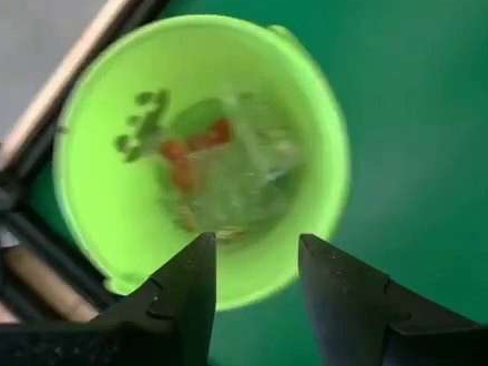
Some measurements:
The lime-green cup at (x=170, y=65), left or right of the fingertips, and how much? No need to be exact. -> 4 cm left
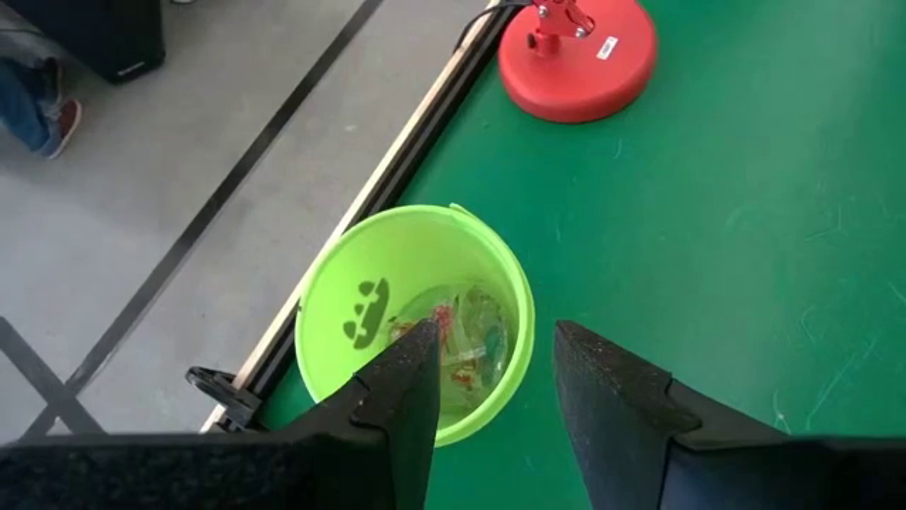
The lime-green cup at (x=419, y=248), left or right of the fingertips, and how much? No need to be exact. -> 4 cm left
